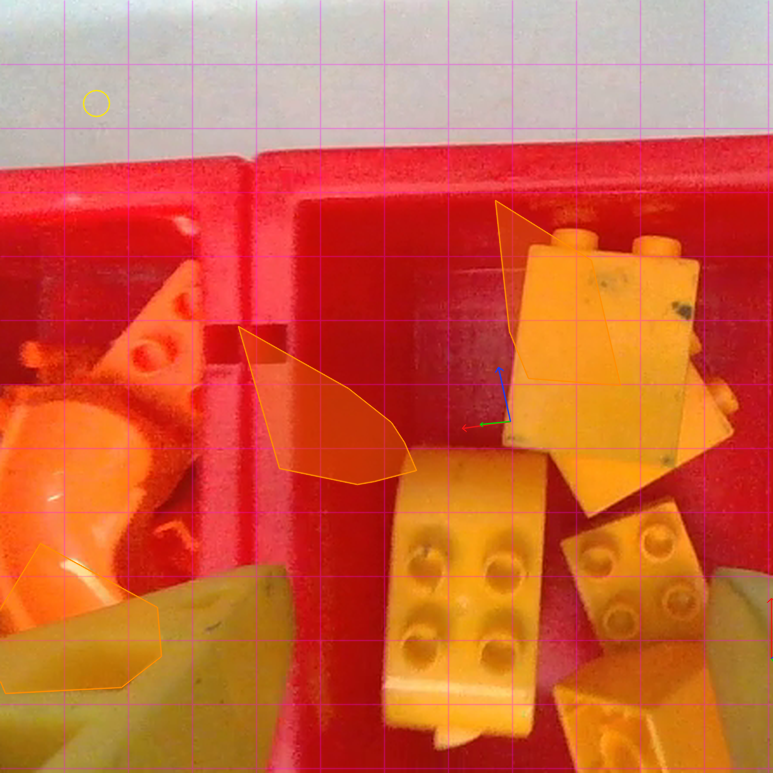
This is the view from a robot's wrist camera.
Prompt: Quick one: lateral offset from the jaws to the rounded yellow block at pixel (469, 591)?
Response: 0.006 meters left

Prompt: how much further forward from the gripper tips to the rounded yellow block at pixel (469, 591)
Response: 0.032 meters

